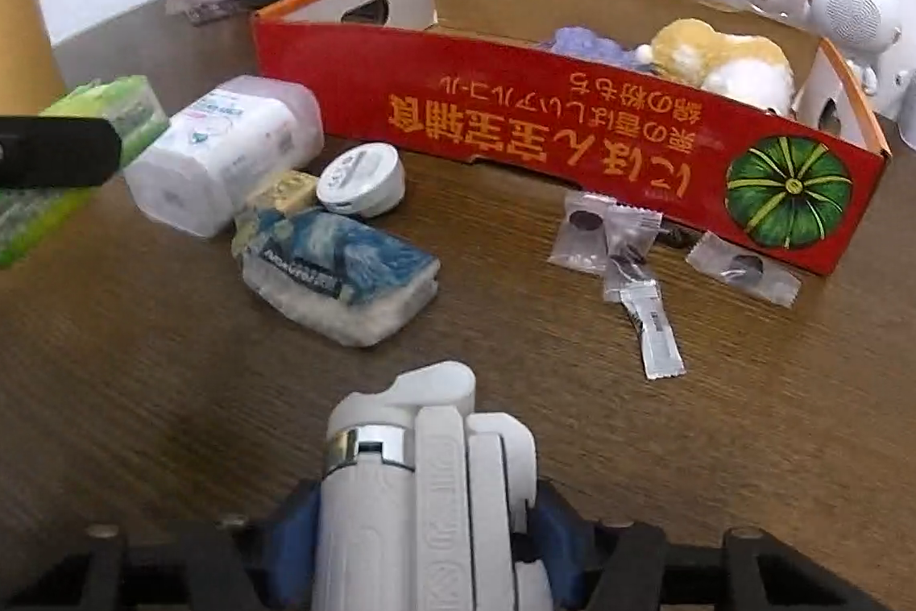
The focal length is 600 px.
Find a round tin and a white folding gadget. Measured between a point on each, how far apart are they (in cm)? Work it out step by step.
Round tin: pixel (361, 180), depth ≈ 25.1 cm
White folding gadget: pixel (391, 560), depth ≈ 11.0 cm
Offset across the image ≈ 11.6 cm
Depth offset = 25.1 − 11.0 = 14.1 cm
Total distance = √(offset across the image² + depth offset²) = √(11.6² + 14.1²) = 18.3 cm
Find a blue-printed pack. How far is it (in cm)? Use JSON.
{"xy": [337, 273], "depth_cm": 21.9}
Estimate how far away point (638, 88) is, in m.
0.224
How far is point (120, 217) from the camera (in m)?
0.277
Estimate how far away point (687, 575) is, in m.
0.084
